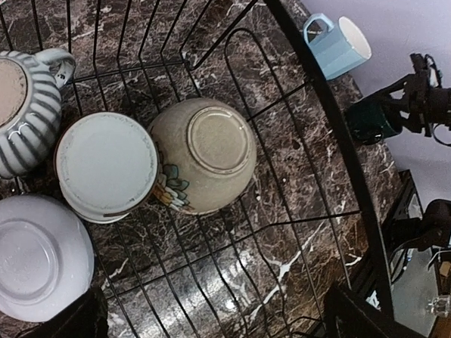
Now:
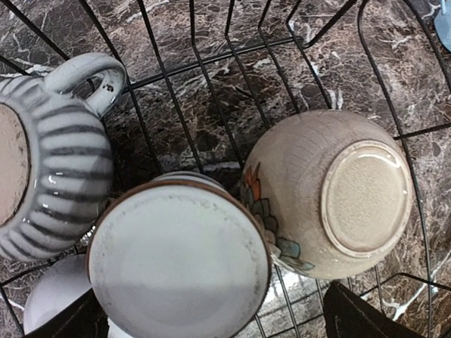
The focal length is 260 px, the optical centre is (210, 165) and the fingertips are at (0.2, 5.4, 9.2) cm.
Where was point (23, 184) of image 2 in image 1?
[20, 103]
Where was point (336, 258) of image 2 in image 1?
[201, 173]
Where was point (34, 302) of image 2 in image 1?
out of view
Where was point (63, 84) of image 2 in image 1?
[46, 59]
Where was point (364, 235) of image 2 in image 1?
[219, 160]
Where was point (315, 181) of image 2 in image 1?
[184, 126]
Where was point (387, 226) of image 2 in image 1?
[235, 158]
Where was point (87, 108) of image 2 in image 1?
[54, 79]
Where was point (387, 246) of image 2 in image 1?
[237, 168]
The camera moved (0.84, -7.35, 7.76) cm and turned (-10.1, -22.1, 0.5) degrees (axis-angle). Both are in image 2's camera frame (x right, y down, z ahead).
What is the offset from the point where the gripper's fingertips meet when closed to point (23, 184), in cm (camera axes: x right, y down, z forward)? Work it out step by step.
In image 1: (20, 103)
Lens distortion: too large to triangulate
Depth by eye ~ 8.6 cm
Right of the camera ~ -7.5 cm
Down from the camera ~ 0.8 cm
Offset = (right, down, depth) - fingertips = (-7.5, 0.8, 8.6) - (0.2, 5.4, 9.2) = (-7.7, -4.6, -0.6) cm
Between the fingers? no
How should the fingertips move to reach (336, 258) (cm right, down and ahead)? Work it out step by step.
In image 1: (201, 173)
Lens distortion: too large to triangulate
Depth by eye ~ 11.0 cm
Right of the camera ~ 6.1 cm
Down from the camera ~ 4.5 cm
Offset = (right, down, depth) - fingertips = (6.1, 4.5, 11.0) - (0.2, 5.4, 9.2) = (5.9, -0.9, 1.8) cm
Between the fingers? no
